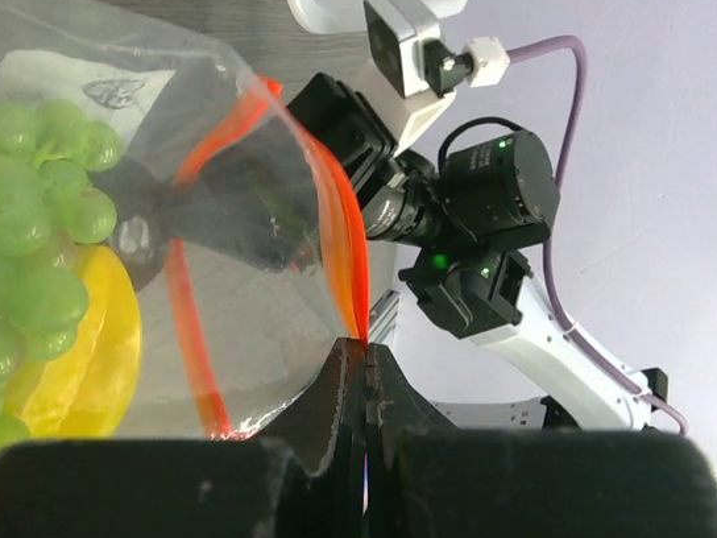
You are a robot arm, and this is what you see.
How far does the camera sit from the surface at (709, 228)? 72.8 cm.
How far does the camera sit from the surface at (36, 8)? 23.5 cm.
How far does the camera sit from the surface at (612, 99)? 72.2 cm.
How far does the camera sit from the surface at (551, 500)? 3.1 cm.
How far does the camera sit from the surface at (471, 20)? 75.8 cm.
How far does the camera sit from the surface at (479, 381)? 99.7 cm.
